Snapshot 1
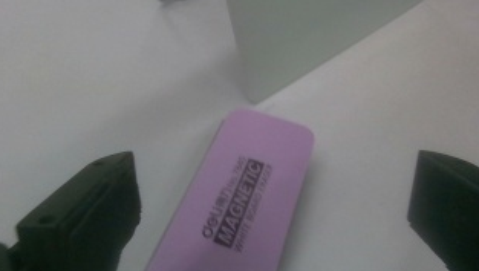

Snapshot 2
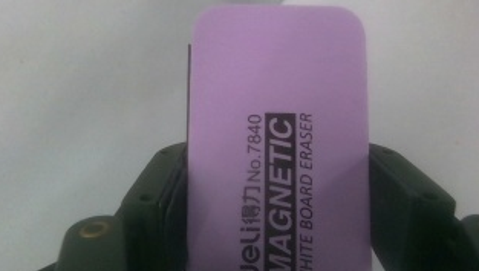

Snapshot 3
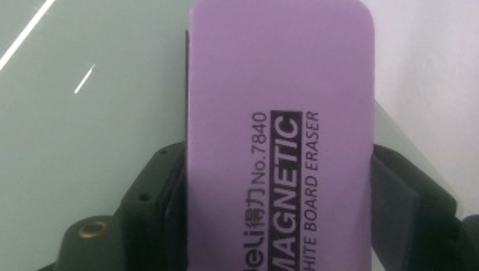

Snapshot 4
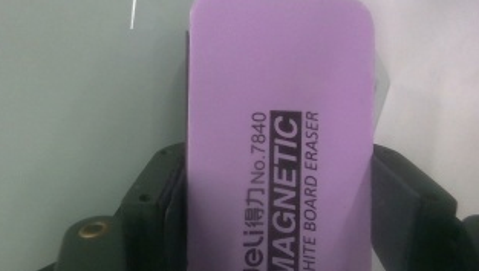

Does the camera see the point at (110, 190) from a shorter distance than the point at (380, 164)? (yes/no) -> No.
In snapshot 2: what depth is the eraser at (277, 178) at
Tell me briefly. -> Approximately 3.1 in.
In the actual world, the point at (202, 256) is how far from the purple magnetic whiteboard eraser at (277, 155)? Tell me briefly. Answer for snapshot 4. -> Around 1.2 in, point to point.
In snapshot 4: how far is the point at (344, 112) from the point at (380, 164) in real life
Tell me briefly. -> Around 0.6 in, point to point.
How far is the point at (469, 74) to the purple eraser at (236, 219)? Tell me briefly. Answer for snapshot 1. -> approx 8.9 in
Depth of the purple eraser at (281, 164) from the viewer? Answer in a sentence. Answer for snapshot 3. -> Its depth is about 3.1 in.
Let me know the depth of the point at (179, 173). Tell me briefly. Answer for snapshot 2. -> 3.2 in from the camera.
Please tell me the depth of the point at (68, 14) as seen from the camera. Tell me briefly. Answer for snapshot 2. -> Roughly 6.1 in.
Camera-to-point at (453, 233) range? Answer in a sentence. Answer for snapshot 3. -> I'd estimate 2.6 in.
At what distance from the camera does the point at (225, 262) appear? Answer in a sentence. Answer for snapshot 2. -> The camera is 3.0 in from the point at (225, 262).
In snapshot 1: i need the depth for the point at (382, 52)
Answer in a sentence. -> It's 10.5 in away.
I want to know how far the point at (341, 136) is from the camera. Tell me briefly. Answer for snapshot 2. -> Estimated at 3.2 in.
